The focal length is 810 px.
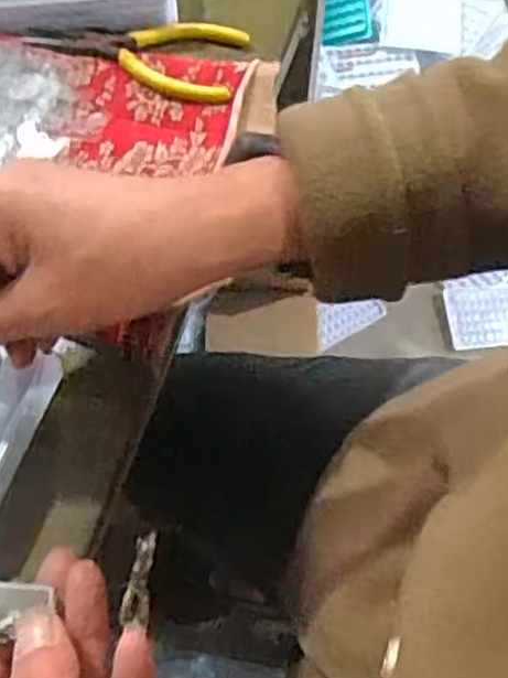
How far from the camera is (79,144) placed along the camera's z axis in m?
0.426

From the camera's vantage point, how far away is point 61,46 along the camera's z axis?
0.449m

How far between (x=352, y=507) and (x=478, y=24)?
2.360ft

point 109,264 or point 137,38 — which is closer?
point 109,264

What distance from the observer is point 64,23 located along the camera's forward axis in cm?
45.5

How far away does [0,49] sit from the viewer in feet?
1.463

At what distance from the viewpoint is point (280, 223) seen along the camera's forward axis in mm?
296

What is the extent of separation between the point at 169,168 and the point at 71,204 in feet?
0.446

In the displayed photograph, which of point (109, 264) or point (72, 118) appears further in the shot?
point (72, 118)

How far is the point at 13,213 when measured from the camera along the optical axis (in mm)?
290

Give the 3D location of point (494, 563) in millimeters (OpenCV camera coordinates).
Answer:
(62, 57, 214)

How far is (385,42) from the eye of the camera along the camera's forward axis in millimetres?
920

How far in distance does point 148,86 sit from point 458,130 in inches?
8.10

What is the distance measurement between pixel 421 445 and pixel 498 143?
0.636ft

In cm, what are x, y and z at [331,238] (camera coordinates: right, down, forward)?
(2.9, -3.8, 30.1)

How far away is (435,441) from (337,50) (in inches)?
24.43

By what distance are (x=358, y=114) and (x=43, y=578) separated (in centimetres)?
20.9

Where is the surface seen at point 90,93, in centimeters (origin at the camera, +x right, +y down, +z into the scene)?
(-9.1, -13.8, 43.9)

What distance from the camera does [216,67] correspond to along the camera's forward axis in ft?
1.453

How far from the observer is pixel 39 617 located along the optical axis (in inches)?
11.29
